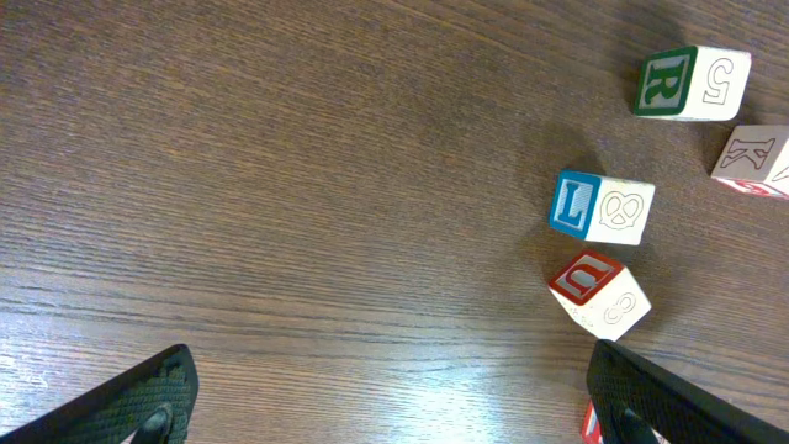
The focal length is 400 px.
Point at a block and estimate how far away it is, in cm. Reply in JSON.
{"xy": [694, 75], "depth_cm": 17.5}
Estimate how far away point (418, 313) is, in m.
0.207
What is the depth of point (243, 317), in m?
0.188
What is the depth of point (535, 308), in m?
0.222
